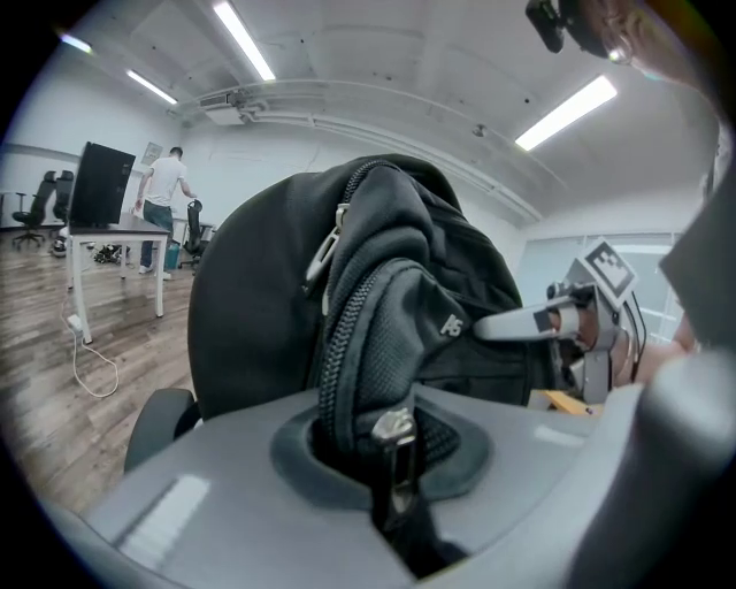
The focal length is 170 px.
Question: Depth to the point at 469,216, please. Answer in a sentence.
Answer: It's roughly 2.74 meters from the lens.

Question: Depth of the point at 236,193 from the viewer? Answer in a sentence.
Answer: The camera is 2.60 meters from the point at 236,193.

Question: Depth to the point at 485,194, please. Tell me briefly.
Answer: Depth: 2.68 meters.

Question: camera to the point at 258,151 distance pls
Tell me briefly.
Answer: Looks like 2.51 meters.

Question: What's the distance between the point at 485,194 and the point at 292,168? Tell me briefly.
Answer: roughly 3.63 meters

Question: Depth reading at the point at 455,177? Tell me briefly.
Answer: Somewhere near 2.65 meters.

